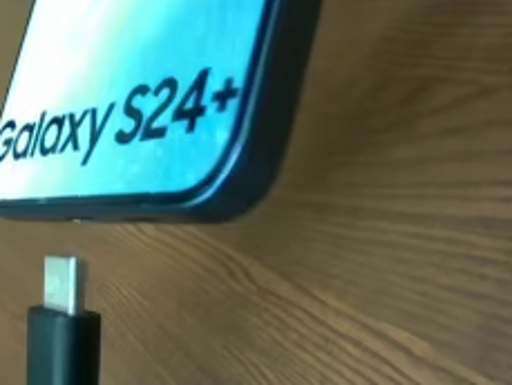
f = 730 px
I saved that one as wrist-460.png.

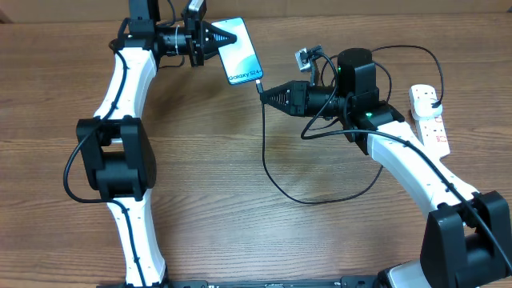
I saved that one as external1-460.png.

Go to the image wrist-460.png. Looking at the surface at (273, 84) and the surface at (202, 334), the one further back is the surface at (202, 334).
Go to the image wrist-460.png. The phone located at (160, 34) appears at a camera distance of 10 cm.
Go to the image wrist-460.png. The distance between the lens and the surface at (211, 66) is 9 cm.
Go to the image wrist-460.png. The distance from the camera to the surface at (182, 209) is 9 cm.
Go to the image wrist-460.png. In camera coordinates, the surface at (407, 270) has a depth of 37 cm.
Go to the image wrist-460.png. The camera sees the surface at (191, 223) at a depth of 9 cm.
